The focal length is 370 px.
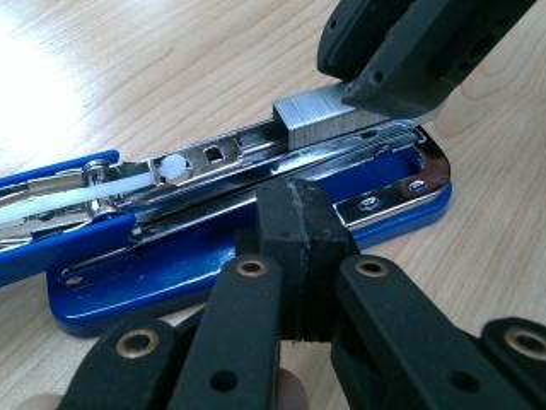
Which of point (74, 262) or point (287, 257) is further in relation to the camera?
point (74, 262)

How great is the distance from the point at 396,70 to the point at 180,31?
5.73 inches

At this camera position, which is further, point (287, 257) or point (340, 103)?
point (340, 103)

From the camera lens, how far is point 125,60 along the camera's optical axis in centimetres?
17.6

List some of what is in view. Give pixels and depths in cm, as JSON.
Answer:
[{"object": "white plastic pusher rod", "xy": [60, 200], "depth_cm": 9.1}, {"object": "strip", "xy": [316, 120], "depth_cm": 10.1}]

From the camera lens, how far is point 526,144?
0.507 ft

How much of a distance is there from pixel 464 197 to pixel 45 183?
0.449ft

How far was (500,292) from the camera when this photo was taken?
118 millimetres

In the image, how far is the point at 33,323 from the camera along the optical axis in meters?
0.104

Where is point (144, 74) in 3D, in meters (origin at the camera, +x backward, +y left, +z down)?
(-0.171, 0.061, -0.062)

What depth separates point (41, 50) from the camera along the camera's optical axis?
17.9 cm

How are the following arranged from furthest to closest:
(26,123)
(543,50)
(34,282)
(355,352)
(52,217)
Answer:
(543,50) > (26,123) > (34,282) > (52,217) > (355,352)

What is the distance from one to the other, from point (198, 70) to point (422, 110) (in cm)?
11.3

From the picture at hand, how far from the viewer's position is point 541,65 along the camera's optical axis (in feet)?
0.604

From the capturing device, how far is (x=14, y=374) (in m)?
0.097

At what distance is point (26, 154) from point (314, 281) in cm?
13.0

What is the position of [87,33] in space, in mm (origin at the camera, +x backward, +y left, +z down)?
(-188, 98, -90)

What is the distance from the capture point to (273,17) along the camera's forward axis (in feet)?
0.660
